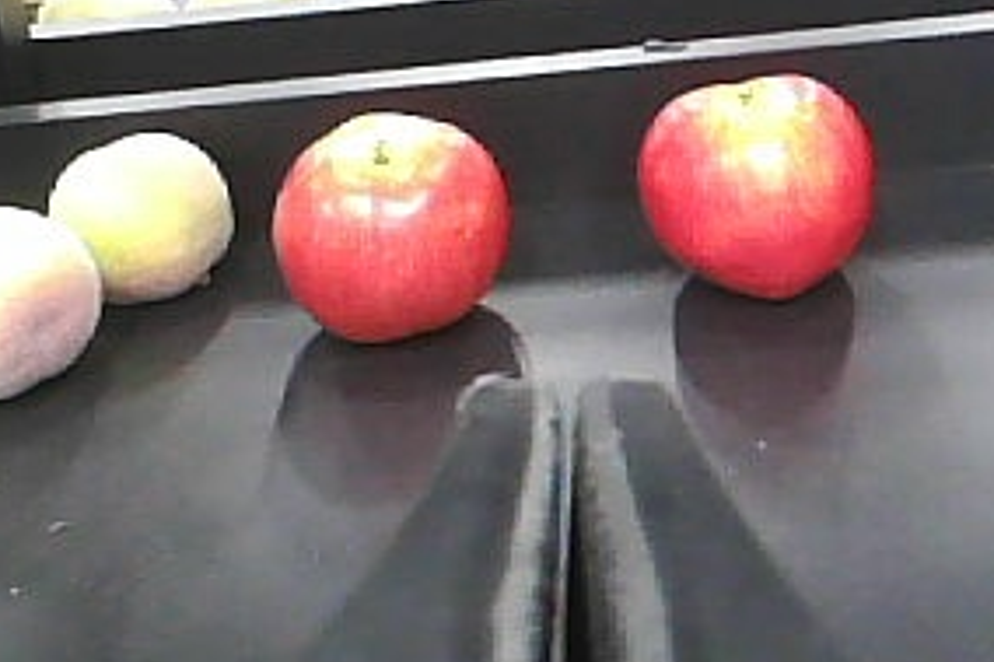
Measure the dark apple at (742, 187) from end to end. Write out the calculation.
True size ≈ 9.6 cm
Edge pixels: (638, 187), (873, 187)
Size in the image = 873 − 638 = 235 px
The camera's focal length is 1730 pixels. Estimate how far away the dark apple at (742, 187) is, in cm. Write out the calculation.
Depth = focal length × true size / size in the image = 1730 × 9.6 / 235 = 70.7 cm
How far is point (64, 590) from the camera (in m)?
0.590
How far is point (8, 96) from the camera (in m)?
0.888
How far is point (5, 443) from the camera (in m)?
0.683
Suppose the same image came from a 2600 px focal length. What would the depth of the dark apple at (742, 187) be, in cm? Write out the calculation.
Depth = focal length × true size / size in the image = 2600 × 9.6 / 235 = 106.2 cm
